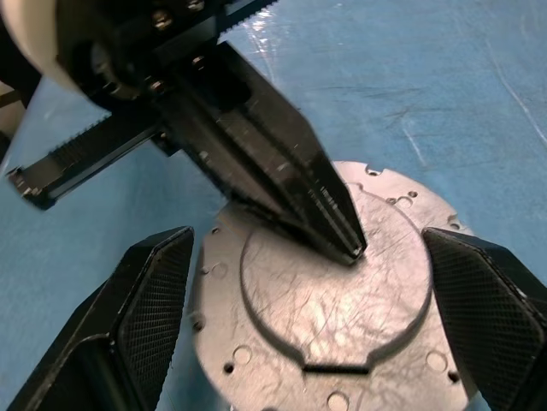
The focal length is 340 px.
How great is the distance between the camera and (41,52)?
9.0cm

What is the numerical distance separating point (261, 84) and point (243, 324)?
0.220ft

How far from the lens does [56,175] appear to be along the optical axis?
0.099 m

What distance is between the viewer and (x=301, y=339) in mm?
85

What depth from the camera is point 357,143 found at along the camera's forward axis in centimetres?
18.6

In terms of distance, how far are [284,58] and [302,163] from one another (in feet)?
0.564

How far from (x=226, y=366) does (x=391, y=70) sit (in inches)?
8.17

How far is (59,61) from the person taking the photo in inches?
3.70

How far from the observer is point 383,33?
24.4cm

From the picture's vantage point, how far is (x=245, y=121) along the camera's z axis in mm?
91

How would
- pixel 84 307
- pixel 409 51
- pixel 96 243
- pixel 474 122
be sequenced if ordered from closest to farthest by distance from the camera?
pixel 84 307 → pixel 96 243 → pixel 474 122 → pixel 409 51

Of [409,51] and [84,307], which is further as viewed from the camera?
[409,51]

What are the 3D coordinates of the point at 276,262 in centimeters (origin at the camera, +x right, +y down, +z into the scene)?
(0.2, 1.5, 9.7)

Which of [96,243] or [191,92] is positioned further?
[96,243]

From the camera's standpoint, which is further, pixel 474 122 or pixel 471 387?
pixel 474 122

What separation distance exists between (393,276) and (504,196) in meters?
0.108

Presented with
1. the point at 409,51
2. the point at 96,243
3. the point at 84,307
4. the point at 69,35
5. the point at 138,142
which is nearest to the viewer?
the point at 84,307

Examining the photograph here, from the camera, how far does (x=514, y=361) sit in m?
0.063

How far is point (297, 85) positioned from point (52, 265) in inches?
6.72

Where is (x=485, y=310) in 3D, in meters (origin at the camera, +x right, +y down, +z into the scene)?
(0.046, 0.021, 0.071)

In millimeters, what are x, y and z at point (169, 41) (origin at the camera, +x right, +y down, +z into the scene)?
(-26, -43, 85)

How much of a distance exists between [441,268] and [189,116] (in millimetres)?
79

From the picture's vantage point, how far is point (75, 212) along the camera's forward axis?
173 millimetres
